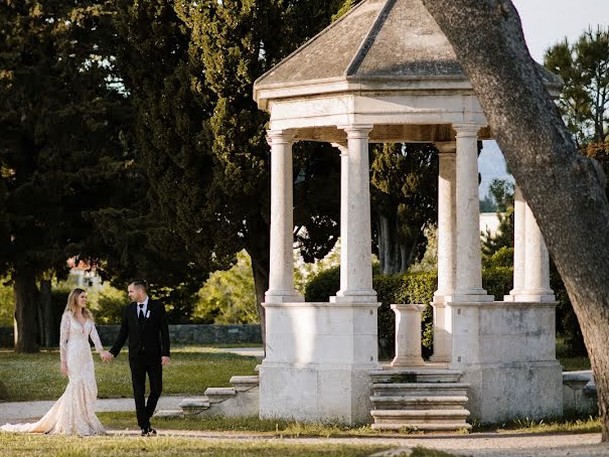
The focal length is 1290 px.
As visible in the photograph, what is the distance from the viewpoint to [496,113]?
457 inches

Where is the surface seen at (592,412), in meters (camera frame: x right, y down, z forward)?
(3.69, 2.36, 16.74)

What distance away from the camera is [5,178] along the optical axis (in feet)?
110

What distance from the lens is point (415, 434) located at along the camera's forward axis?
14983 mm

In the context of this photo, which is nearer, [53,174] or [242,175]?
[242,175]

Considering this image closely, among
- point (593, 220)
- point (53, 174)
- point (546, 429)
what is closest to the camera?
point (593, 220)

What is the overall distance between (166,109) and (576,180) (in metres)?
16.4

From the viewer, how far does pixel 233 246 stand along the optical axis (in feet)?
87.8

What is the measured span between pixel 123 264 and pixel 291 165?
15279mm

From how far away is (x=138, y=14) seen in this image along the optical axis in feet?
88.8

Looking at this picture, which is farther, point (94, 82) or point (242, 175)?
point (94, 82)

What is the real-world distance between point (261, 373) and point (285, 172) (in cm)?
273

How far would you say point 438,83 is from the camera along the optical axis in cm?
1601

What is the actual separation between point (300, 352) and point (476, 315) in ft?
7.49

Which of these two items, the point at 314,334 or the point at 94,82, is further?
the point at 94,82

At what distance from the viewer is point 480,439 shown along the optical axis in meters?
14.3

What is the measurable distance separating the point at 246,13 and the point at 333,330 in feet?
36.6

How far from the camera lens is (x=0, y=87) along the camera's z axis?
32559 millimetres

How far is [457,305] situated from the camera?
16319mm

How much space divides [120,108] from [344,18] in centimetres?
1621

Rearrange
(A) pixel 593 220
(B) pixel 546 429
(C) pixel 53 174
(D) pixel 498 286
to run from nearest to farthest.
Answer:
(A) pixel 593 220, (B) pixel 546 429, (D) pixel 498 286, (C) pixel 53 174

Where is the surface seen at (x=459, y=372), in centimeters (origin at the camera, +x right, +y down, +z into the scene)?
(193, 180, 1615)

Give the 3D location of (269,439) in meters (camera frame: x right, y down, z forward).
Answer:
(-0.39, 2.33, 14.32)
